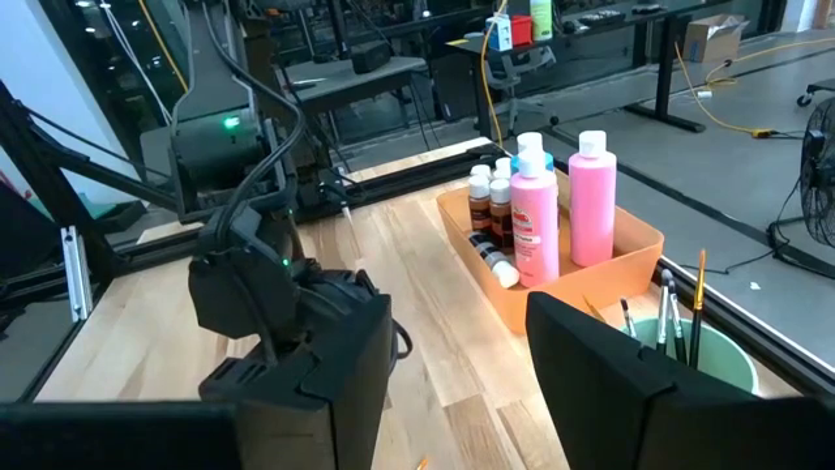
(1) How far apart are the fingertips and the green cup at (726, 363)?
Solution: 9.9 inches
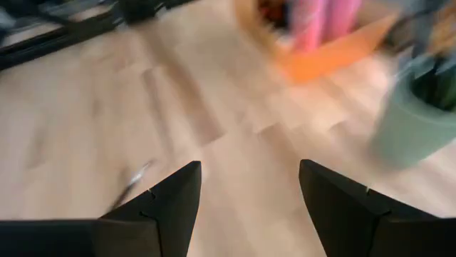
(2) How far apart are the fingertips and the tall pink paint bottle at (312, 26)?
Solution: 13.5 inches
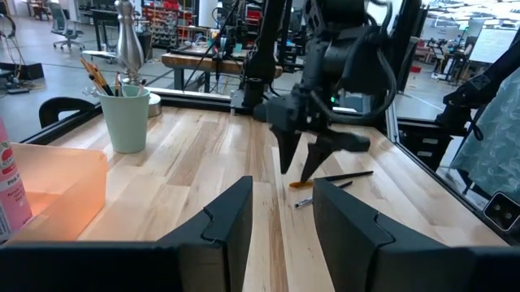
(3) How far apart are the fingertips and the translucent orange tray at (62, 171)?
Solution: 14.2 inches
